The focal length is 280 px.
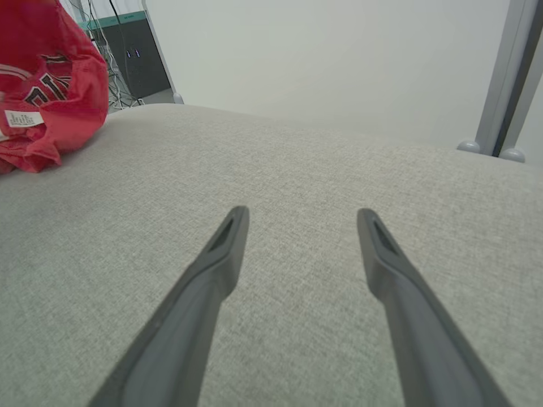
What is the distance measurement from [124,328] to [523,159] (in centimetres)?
59.5

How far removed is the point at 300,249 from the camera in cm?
16.5

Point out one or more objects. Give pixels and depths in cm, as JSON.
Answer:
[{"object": "garment", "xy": [30, 85], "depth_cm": 34.5}, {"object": "grey post", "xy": [511, 74], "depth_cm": 38.2}]

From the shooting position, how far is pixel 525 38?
35.1cm

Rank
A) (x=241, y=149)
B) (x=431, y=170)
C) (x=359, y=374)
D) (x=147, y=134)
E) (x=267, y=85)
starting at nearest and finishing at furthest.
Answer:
(x=359, y=374) < (x=431, y=170) < (x=241, y=149) < (x=147, y=134) < (x=267, y=85)

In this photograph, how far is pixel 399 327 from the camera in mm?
67

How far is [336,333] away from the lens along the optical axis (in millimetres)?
121

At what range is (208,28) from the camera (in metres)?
0.78

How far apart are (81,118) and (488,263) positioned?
0.45m

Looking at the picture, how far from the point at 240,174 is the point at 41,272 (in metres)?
0.15

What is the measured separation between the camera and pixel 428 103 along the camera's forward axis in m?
0.49

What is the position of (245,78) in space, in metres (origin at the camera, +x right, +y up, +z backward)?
(-0.071, 0.352, -0.785)

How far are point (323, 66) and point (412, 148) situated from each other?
0.41 meters

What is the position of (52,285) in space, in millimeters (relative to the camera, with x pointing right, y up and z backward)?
(-133, -50, -182)

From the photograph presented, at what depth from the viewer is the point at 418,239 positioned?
0.15 metres

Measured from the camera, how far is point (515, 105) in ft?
1.31

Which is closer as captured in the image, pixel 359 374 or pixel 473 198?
pixel 359 374

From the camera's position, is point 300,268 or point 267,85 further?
point 267,85
